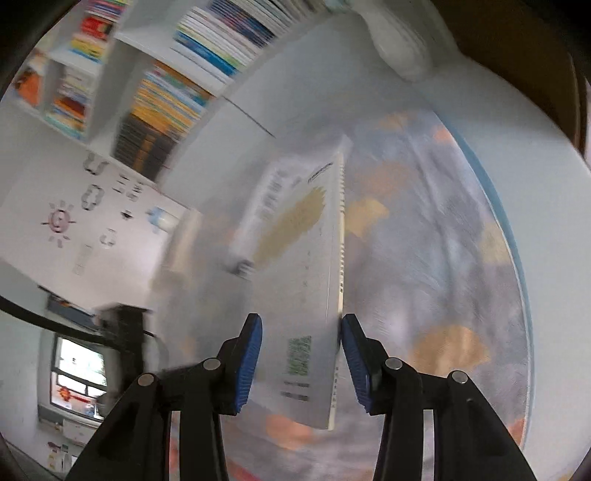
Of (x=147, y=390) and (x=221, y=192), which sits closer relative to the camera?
(x=147, y=390)

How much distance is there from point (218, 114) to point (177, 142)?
0.214 metres

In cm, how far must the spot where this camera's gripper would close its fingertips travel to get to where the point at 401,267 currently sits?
8.9

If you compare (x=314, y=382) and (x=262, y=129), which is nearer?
(x=314, y=382)

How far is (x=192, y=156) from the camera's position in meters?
0.569

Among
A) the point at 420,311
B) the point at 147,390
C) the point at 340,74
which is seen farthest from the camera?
the point at 340,74

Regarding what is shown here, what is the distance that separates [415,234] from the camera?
164 millimetres

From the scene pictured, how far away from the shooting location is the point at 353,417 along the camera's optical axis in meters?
0.139

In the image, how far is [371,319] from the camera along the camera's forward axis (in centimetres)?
16.0

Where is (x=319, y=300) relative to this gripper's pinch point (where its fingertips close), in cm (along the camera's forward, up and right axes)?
(0.9, 1.3, 1.2)

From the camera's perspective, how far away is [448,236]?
0.469 feet

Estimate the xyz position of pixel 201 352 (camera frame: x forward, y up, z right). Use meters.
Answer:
(0.318, -0.143, -0.153)

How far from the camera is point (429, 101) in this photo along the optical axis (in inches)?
8.51

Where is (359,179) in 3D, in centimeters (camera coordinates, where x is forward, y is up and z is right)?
(23.8, 9.3, 7.0)

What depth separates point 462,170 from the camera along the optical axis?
0.508 ft

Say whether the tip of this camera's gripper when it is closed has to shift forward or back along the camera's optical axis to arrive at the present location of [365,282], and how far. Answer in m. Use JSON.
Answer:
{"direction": "forward", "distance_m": 0.049}

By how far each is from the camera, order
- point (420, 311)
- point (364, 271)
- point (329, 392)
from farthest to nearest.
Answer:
1. point (364, 271)
2. point (420, 311)
3. point (329, 392)

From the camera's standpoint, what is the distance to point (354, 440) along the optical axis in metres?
0.129

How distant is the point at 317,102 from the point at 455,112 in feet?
1.077

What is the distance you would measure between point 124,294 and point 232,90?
1654 mm

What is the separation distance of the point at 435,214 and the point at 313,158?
0.231m

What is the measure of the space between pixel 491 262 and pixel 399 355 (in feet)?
0.295

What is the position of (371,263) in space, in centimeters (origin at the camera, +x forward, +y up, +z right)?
(18.3, -0.1, 6.1)

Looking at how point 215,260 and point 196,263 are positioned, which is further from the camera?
point 196,263

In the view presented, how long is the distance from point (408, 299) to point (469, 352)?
0.059m

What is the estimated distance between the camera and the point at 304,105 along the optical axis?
426 mm

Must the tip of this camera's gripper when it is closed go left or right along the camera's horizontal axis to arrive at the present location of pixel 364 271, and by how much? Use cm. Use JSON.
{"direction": "right", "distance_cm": 5.4}
